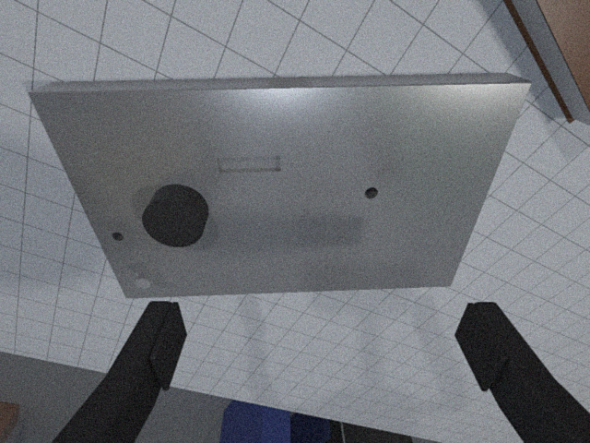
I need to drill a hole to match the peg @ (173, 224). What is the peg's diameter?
2.7 cm.
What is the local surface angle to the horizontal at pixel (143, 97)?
0°.
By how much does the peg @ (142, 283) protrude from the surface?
1.2 cm.
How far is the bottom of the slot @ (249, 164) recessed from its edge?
0.4 cm.
